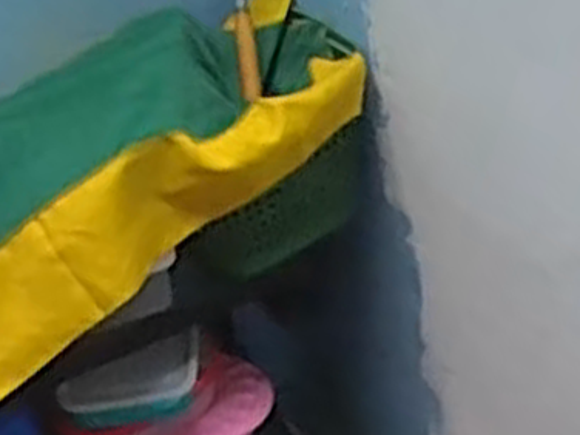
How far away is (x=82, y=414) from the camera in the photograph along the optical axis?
1.182 m

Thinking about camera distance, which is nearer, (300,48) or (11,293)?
(11,293)

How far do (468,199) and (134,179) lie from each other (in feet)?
0.989

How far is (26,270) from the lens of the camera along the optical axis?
98.0cm

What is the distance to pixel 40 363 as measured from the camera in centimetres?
99.2

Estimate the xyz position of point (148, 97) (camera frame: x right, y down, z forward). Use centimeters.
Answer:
(-13.3, -11.3, 112.8)

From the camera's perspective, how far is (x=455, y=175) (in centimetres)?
108.3

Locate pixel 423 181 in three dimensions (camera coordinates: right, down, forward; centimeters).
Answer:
(12.6, -3.4, 112.6)

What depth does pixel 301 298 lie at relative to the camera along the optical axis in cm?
125.2

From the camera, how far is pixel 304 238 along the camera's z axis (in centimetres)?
120.9

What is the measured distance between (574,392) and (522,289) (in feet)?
0.324

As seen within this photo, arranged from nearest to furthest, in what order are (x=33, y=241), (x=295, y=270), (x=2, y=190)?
(x=33, y=241), (x=2, y=190), (x=295, y=270)

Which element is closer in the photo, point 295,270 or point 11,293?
point 11,293

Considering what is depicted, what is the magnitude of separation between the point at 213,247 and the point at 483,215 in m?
0.262

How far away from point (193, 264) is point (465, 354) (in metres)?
0.279

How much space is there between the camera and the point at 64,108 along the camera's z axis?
1114 millimetres

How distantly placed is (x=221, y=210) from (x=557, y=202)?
0.293 meters

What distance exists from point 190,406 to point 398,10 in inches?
18.29

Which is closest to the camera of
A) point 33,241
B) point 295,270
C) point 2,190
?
point 33,241

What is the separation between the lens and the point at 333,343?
1302 mm

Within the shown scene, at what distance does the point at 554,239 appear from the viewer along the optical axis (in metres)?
0.997

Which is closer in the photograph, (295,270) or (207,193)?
(207,193)

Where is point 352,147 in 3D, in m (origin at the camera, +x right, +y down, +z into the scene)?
(0.062, -0.069, 1.179)
